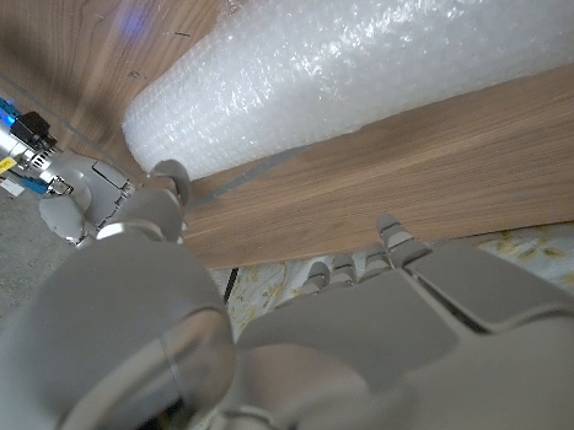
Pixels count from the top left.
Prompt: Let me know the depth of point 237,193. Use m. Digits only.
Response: 0.556

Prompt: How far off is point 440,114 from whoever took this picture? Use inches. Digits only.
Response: 12.4

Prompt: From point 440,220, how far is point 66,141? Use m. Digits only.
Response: 0.761

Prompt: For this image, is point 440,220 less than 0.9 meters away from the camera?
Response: Yes

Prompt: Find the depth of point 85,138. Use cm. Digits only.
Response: 57.2

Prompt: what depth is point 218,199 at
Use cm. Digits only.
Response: 59.4

